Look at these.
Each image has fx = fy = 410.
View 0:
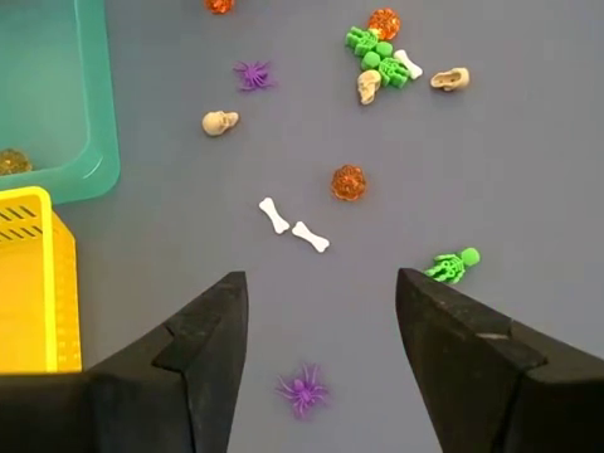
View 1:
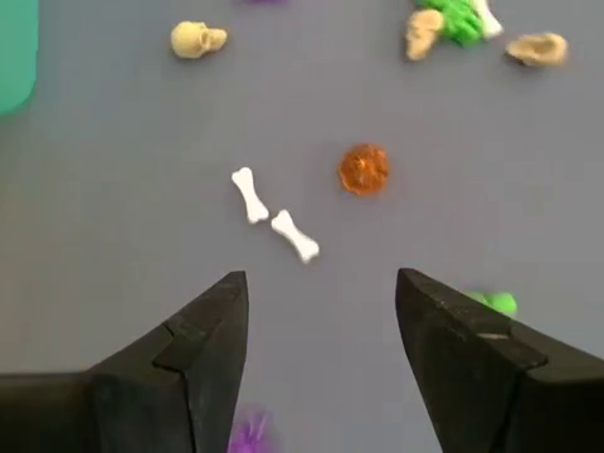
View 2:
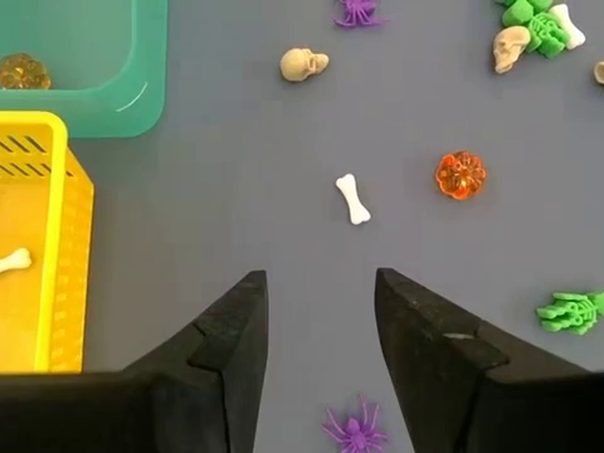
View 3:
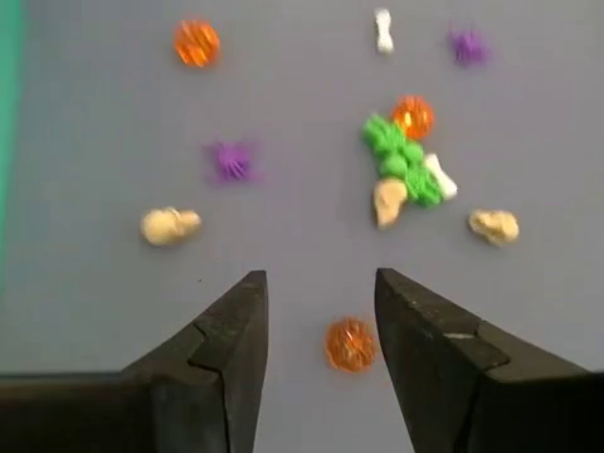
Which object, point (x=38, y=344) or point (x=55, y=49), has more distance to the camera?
point (x=55, y=49)

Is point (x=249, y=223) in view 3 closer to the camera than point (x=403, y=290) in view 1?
No

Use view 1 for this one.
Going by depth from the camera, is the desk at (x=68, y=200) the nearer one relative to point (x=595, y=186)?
Yes

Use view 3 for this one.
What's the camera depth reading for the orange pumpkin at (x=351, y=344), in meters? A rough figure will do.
0.18

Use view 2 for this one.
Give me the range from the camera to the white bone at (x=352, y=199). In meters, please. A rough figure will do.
0.21

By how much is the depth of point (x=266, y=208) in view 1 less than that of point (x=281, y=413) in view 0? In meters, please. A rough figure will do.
0.05

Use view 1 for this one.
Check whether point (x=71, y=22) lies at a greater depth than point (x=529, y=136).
No

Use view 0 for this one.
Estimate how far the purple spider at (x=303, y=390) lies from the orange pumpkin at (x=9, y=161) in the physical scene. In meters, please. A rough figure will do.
0.24

